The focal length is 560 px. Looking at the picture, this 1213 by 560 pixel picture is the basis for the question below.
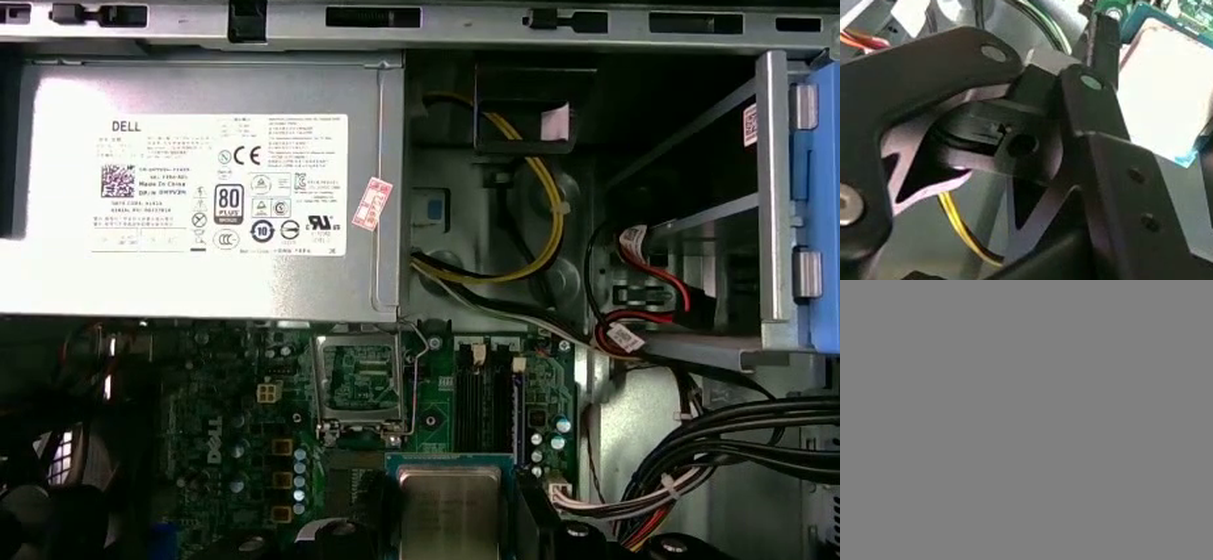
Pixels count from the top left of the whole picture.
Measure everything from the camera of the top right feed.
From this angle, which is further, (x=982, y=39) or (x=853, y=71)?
(x=982, y=39)

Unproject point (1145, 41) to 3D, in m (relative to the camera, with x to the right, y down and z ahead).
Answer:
(0.030, -0.025, 0.137)

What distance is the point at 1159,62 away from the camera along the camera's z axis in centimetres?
14.0

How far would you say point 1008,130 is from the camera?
0.358 feet

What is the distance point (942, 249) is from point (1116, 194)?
0.699 ft

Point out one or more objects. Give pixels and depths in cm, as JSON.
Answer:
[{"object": "cpu", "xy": [1173, 85], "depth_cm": 14.3}]

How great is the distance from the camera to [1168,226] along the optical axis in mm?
79

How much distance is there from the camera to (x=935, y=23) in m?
0.31

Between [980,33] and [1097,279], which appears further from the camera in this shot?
[980,33]

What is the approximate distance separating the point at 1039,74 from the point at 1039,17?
0.17m

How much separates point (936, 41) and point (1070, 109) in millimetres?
27

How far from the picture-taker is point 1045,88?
0.382 feet

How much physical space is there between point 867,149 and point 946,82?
0.02 meters

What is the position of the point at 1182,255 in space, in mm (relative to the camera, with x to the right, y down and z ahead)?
(21, 16, 75)

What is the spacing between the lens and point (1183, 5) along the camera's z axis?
272 millimetres

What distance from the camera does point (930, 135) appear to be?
108mm

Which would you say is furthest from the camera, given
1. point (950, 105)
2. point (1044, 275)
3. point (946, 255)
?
point (946, 255)

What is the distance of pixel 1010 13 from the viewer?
0.991 ft
